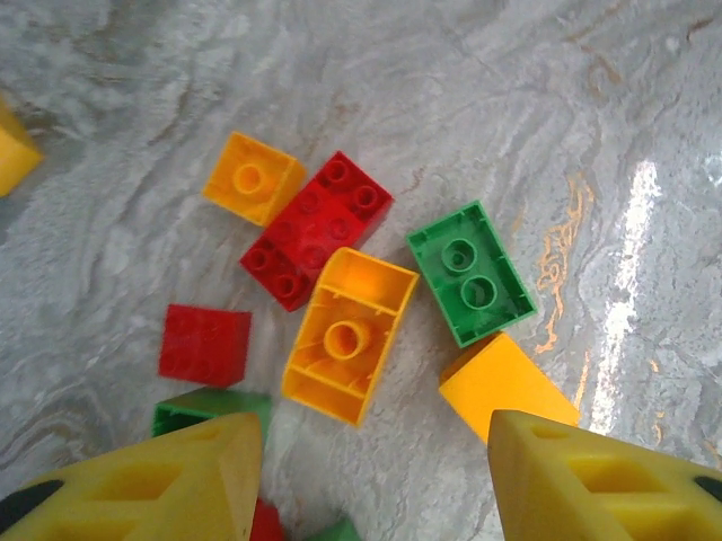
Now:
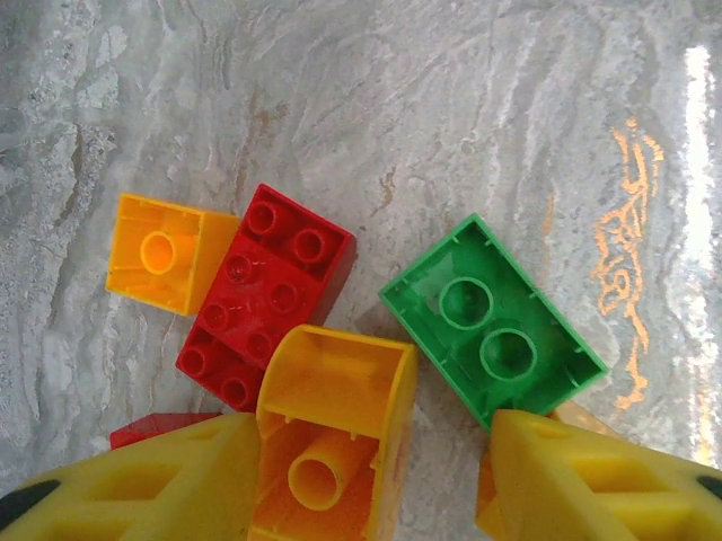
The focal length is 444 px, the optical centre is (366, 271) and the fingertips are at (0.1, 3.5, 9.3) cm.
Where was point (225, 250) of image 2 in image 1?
[301, 187]
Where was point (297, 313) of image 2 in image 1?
[345, 239]
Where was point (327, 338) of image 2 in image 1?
[364, 258]
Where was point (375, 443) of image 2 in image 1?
[391, 319]
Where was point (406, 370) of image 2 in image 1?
[414, 288]
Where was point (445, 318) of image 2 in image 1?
[444, 262]
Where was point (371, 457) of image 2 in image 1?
[387, 327]
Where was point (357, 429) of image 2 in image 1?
[382, 308]
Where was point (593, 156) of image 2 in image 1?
[553, 189]
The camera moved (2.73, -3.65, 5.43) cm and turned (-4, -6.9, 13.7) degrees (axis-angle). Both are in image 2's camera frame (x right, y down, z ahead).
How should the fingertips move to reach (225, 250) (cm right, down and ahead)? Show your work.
Match in image 1: (301, 187)
Lens distortion: small
Without the rotation = (301, 187) rotated by (4, 6.9, -13.7) degrees = (332, 168)
Shift in x = 332 - 225 = 107 px
Pixels from centre = 332 - 366 = -34 px
Depth = (focal length * move right - pixels from centre * move ahead) / shift = (444 * 2.73 - (-34) * 5.43) / 107 = (1212.12 - (-184.62)) / 107 = 1396.74 / 107 = 13.1 cm
Right of the camera = (x - centre x) * depth / focal length = (225 - 366) * 13.1 / 444 = -4.2 cm
Down from the camera = (y - centre y) * depth / focal length = (250 - 271) * 13.1 / 444 = -0.6 cm
From the fingertips = (right, down, depth) - fingertips = (-4.2, -0.6, 13.1) - (0.1, 3.5, 9.3) = (-4.3, -4.1, 3.8) cm
Between the fingers? no
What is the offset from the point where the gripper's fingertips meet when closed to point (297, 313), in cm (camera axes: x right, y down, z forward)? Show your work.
Match in image 1: (345, 239)
Lens distortion: small
Without the rotation = (345, 239) rotated by (4, 6.9, -13.7) degrees = (387, 207)
Shift in y = 207 - 313 = -106 px
Pixels from centre = 207 - 271 = -64 px
Depth = (focal length * move down - pixels from centre * move ahead) / shift = (444 * (-3.65) - (-64) * 5.43) / (-106) = (-1620.6 - (-347.52)) / (-106) = -1273.08 / (-106) = 12.0 cm
Right of the camera = (x - centre x) * depth / focal length = (297 - 366) * 12.0 / 444 = -1.9 cm
Down from the camera = (y - centre y) * depth / focal length = (313 - 271) * 12.0 / 444 = 1.1 cm
From the fingertips = (right, down, depth) - fingertips = (-1.9, 1.1, 12.0) - (0.1, 3.5, 9.3) = (-2.0, -2.4, 2.7) cm
Between the fingers? no
